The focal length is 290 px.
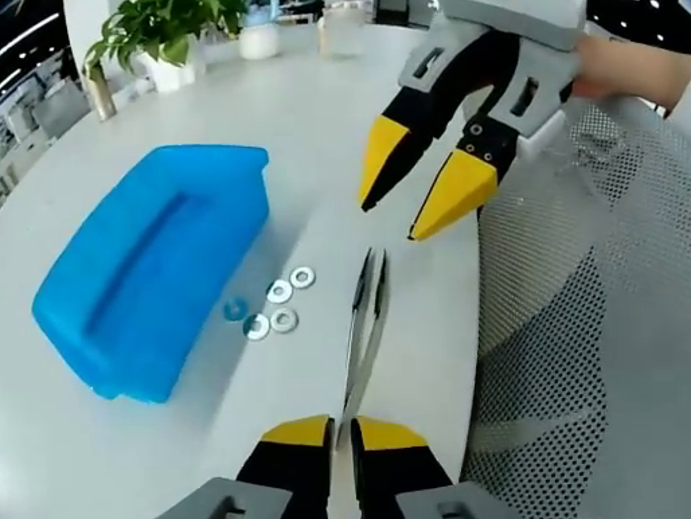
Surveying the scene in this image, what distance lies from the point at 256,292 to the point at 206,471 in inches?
4.47

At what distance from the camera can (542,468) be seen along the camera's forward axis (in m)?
0.09

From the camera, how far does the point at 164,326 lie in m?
0.12

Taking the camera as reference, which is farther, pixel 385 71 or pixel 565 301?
pixel 385 71

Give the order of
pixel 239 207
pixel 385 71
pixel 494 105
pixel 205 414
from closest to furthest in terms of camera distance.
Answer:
pixel 494 105 → pixel 205 414 → pixel 239 207 → pixel 385 71

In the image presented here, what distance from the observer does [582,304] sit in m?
0.13

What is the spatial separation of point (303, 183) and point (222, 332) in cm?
14.1

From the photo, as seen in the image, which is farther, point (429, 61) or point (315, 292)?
point (315, 292)

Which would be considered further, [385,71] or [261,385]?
[385,71]

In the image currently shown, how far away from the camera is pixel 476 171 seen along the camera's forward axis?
10.9cm

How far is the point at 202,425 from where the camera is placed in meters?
0.12

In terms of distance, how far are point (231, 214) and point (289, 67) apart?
493mm

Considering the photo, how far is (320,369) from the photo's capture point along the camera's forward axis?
0.470 feet

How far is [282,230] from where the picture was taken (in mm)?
202

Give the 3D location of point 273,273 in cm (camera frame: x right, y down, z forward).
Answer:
(-4.7, 0.9, 18.0)

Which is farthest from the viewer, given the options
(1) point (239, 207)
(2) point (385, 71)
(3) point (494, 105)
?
(2) point (385, 71)

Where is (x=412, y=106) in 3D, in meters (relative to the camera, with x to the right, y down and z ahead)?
(0.034, -0.079, 0.127)

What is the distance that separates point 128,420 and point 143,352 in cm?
6.8

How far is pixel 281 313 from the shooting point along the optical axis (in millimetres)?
162

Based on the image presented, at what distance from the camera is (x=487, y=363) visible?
0.17 metres

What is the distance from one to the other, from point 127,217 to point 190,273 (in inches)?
4.34

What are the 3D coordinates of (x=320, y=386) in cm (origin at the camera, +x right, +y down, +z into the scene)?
(-1.3, 6.6, 13.8)

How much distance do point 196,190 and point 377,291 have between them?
0.17 m
